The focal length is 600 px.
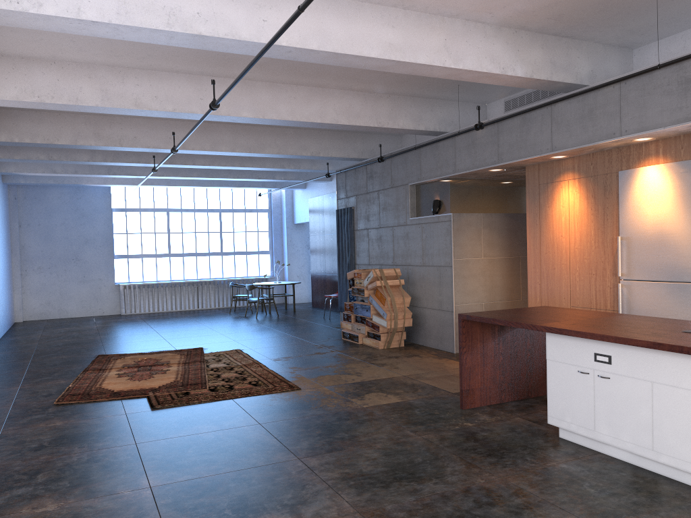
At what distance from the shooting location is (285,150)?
1130cm

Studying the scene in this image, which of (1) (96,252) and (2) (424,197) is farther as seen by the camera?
(1) (96,252)

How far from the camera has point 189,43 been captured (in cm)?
520

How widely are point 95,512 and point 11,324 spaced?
13.1 meters

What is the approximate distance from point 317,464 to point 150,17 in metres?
3.80

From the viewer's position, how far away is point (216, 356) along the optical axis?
30.8 feet

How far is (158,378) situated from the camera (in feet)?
25.6

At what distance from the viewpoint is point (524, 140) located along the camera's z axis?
24.8 ft

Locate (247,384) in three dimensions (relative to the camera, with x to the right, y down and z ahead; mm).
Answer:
(-1502, 1379, 7307)

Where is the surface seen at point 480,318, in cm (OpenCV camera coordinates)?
(103, 44, 566)

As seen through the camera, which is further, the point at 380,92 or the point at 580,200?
the point at 380,92

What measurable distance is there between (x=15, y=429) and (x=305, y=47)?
4536 mm

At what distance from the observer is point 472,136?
28.0 ft

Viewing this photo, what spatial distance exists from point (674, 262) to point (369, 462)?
12.8ft

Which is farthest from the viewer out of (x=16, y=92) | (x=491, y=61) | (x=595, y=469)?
(x=16, y=92)

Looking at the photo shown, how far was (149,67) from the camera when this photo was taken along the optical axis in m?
7.41

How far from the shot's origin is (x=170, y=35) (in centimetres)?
500

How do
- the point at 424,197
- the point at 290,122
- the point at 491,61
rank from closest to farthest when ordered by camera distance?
the point at 491,61
the point at 290,122
the point at 424,197

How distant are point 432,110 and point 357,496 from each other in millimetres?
6874

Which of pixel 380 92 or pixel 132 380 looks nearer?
pixel 132 380

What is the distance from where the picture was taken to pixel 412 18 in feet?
19.4

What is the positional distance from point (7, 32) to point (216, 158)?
21.1 feet

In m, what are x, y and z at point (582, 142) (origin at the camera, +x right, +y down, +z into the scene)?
(2.37, -1.45, 6.71)
